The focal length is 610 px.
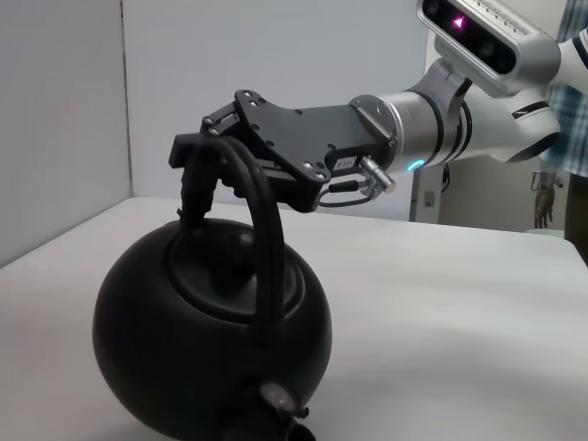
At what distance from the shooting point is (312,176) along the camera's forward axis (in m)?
0.315

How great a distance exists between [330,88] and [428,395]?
1.535ft

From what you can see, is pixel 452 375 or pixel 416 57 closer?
pixel 452 375

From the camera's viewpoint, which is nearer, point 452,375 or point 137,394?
point 137,394

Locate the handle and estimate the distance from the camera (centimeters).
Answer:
(265, 228), 27.5 centimeters

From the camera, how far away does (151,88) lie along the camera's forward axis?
845 millimetres

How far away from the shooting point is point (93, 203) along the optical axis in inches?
31.36

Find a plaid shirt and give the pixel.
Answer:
(581, 131)

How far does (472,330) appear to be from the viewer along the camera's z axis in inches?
20.98

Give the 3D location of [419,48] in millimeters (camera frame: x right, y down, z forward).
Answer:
(154, -212, 762)

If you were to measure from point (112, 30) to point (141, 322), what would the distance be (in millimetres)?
610

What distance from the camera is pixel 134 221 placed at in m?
0.788

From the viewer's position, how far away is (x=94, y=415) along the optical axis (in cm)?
40.9

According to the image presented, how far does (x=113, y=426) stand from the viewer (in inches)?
15.65

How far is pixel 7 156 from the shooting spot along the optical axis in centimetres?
62.8

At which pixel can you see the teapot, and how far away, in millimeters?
(209,339), 285 millimeters

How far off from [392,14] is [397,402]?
0.501m

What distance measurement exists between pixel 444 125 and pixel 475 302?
254 millimetres

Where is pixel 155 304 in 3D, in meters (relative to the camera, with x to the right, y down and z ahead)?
(-0.066, 0.040, 0.294)
